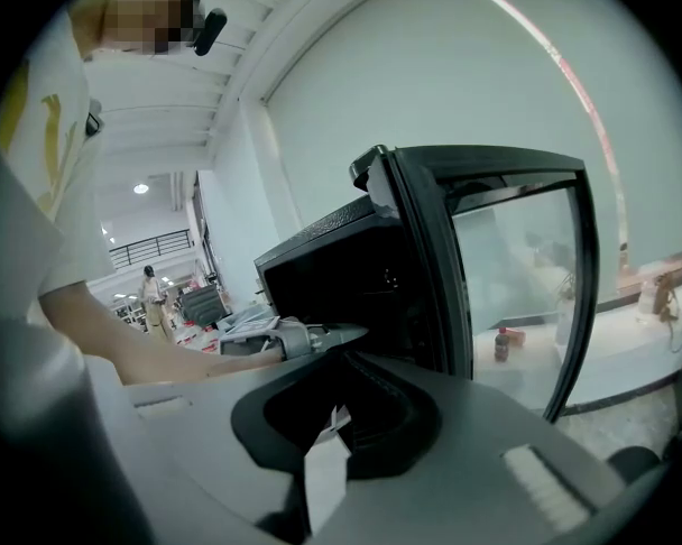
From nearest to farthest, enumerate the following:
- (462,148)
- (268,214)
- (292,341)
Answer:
(462,148) → (292,341) → (268,214)

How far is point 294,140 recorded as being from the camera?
3.419ft

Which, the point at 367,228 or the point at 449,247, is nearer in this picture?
the point at 449,247

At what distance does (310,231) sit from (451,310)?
7.23 inches

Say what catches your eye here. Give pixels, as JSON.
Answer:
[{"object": "glass door", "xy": [515, 266]}]

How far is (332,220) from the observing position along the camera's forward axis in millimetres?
187

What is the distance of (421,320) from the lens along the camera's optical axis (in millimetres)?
101

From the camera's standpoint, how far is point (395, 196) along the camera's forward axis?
81mm

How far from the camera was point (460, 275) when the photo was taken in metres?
0.087

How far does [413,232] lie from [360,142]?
37.69 inches

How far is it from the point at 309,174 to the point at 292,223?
37.8cm

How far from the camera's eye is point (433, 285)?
0.087m

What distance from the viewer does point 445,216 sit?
3.16 inches

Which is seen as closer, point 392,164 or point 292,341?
point 392,164

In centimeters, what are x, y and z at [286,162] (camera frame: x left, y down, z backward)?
(43.1, -86.4, -115.9)

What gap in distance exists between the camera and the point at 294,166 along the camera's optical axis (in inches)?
44.22

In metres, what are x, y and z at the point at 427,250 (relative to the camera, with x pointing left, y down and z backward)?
(-0.046, -0.012, -0.083)

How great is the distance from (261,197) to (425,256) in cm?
134.2
